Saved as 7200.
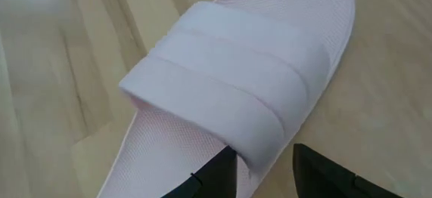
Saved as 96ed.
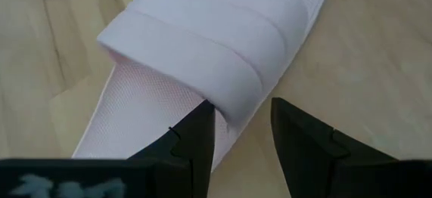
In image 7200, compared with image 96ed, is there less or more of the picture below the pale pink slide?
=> less
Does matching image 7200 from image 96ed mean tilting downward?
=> no
